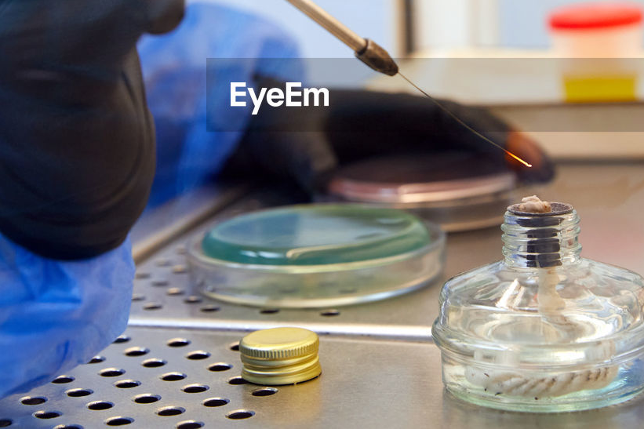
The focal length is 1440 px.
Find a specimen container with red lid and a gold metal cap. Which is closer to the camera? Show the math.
Specimen container with red lid: at (597, 29), depth: about 77.0 cm
Gold metal cap: at (280, 356), depth: about 48.6 cm
Compare the depths: 48.6 < 77.0
Closer to the camera: gold metal cap
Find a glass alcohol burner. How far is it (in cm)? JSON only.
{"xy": [546, 321], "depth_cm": 46.2}
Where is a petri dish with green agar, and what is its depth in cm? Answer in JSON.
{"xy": [316, 256], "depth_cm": 56.4}
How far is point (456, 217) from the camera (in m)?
0.64
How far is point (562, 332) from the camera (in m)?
0.46
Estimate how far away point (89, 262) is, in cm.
48.8
